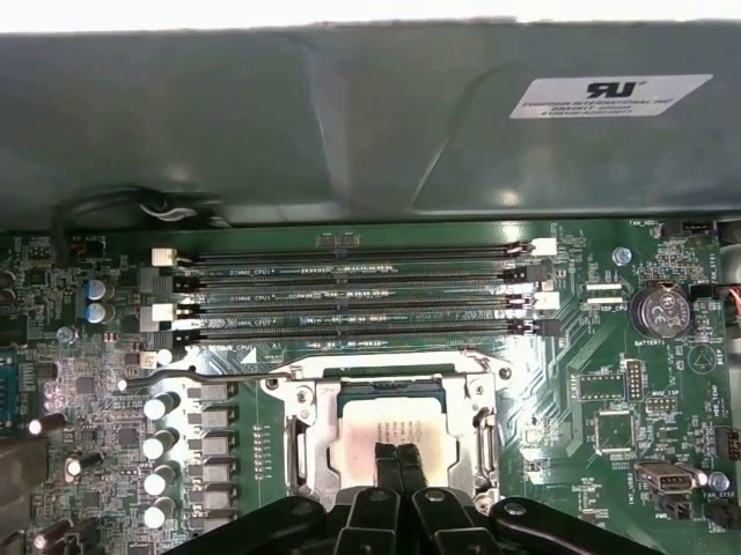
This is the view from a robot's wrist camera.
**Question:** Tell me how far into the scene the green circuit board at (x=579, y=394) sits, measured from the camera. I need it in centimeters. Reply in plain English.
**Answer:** The green circuit board at (x=579, y=394) lies at roughly 18.8cm from the camera.

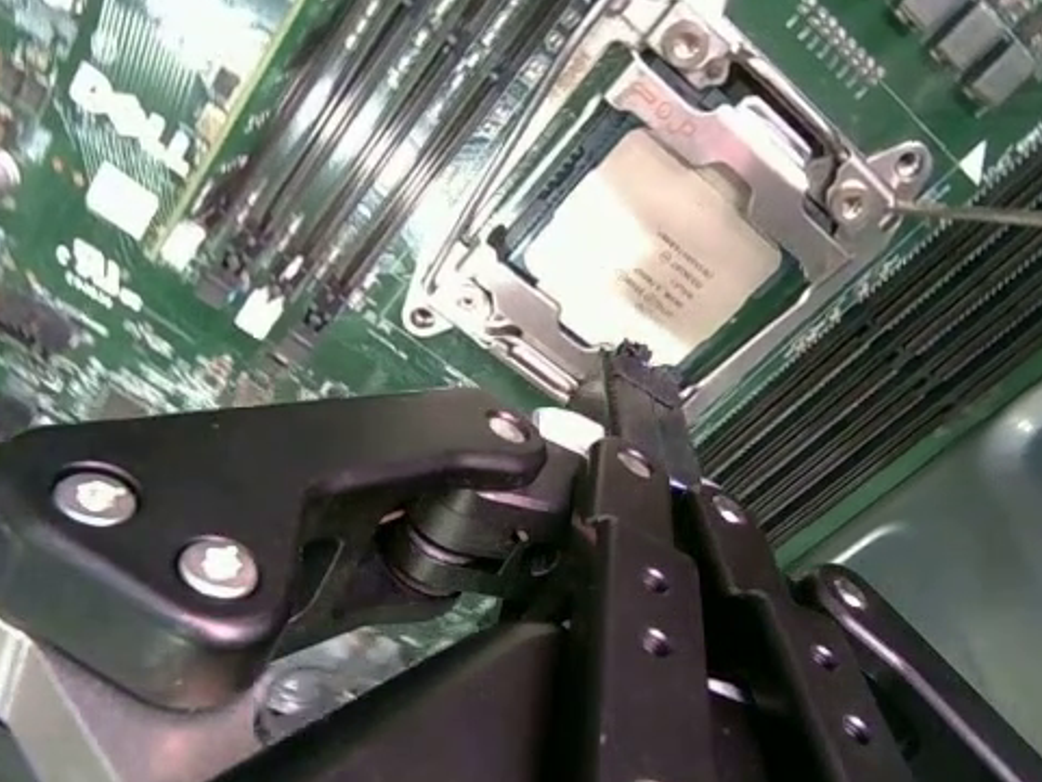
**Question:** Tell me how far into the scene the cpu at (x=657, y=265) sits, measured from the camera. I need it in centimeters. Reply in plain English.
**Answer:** The cpu at (x=657, y=265) lies at roughly 18.1cm from the camera.

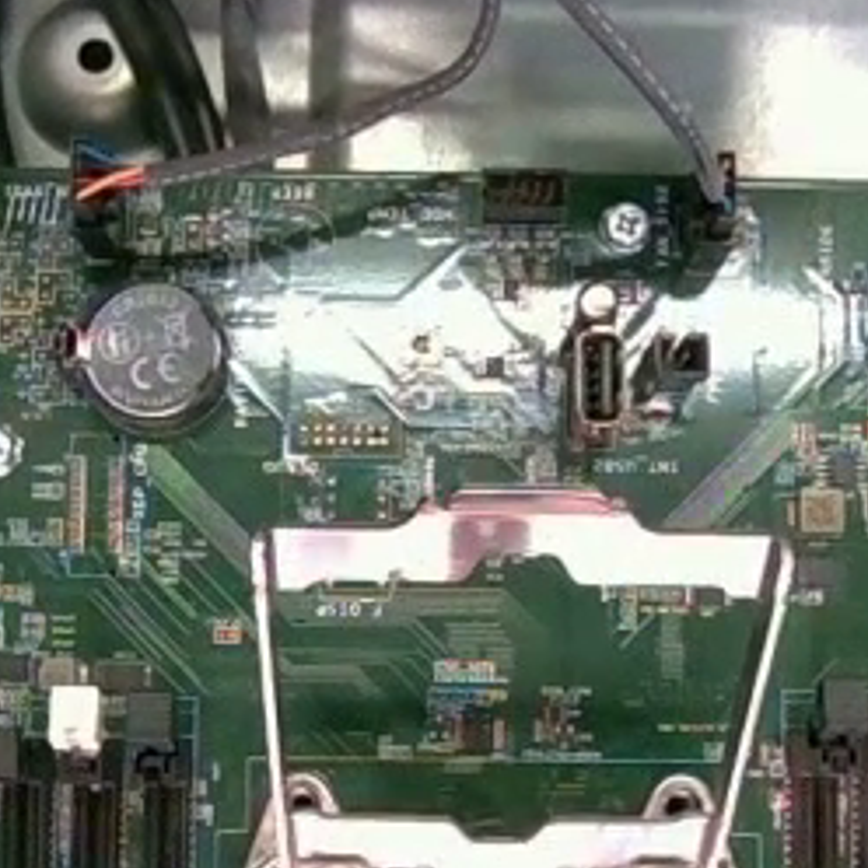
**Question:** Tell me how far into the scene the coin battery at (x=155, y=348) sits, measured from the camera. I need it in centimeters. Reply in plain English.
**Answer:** The coin battery at (x=155, y=348) lies at roughly 20.3cm from the camera.

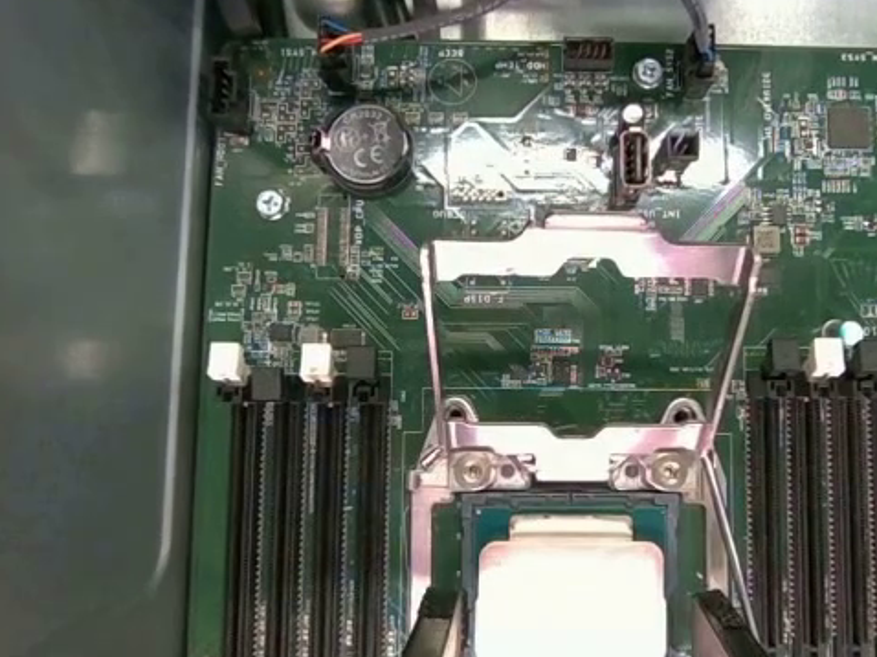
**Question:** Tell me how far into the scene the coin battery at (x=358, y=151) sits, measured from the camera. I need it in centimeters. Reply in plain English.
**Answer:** The coin battery at (x=358, y=151) lies at roughly 17.8cm from the camera.

